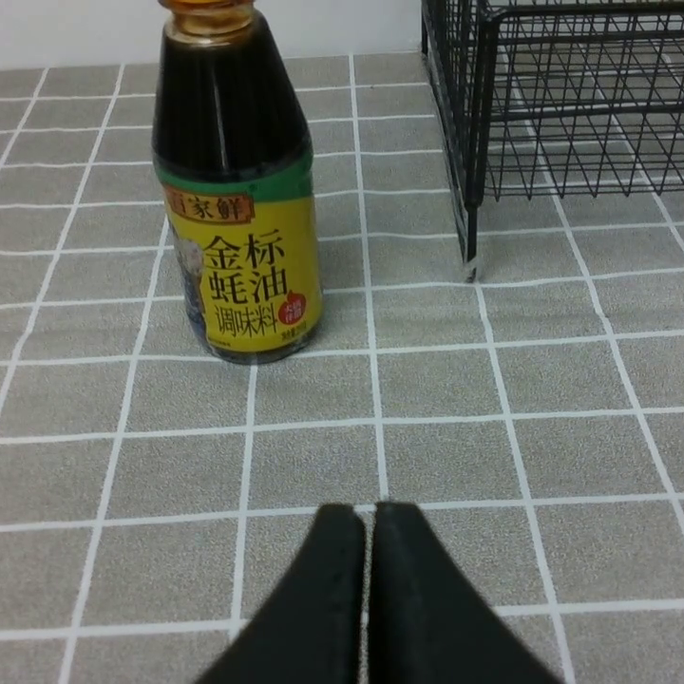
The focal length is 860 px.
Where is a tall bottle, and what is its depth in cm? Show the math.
Position in the image: (230, 126)
Edges: (163, 184), (310, 174)
Span in pixels = sqrt((310 - 163)^2 + (184 - 174)^2) = 147 px
Physical span: about 5.2 cm
Distance = focal length * physical span / span in pixels = 860 * 5.2 / 147 = 30.4 cm
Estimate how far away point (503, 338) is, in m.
0.359
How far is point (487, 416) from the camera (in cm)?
32.6
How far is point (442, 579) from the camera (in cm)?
9.2
